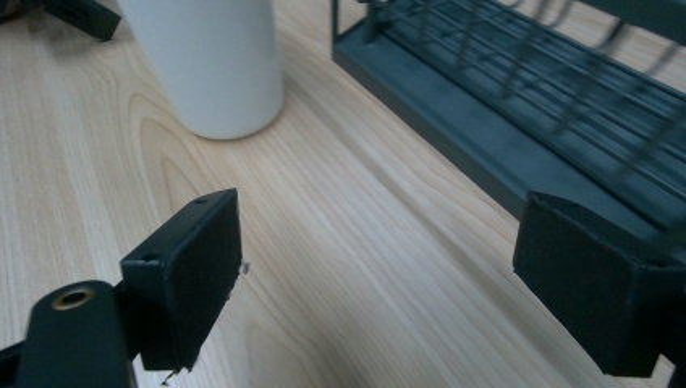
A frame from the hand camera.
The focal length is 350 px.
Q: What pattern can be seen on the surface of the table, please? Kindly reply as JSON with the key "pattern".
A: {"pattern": "wood grain"}
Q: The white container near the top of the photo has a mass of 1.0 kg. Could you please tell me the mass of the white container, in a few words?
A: 1.0 kg
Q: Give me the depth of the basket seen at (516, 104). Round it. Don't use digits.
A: Eighteen centimetres.
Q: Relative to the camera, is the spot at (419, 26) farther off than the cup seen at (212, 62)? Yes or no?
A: Yes.
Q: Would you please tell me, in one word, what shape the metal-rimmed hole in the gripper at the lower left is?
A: Round
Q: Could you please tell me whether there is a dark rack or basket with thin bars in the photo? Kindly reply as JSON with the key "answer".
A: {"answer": "yes"}
